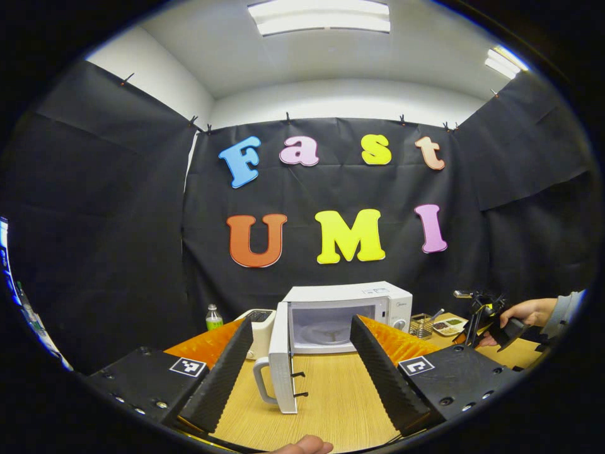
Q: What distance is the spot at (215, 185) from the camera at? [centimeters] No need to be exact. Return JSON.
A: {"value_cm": 101}
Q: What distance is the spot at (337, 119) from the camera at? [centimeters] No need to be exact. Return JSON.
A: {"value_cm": 105}
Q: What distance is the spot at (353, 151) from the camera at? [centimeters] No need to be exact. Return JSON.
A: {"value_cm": 101}
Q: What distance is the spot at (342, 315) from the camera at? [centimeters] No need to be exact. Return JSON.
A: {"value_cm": 58}
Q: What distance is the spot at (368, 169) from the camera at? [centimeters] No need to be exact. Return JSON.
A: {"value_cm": 99}
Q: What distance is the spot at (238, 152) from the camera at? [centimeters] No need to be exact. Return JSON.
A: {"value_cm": 104}
